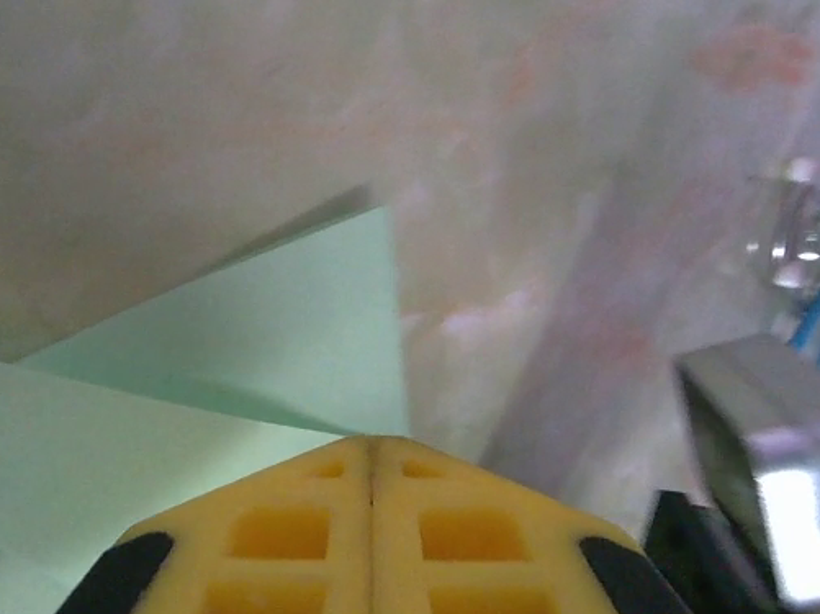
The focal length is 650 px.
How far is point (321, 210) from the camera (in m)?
0.114
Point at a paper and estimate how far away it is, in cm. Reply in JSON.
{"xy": [40, 462], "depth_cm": 8.7}
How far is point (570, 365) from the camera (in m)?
0.197
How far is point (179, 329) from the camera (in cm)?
9.8
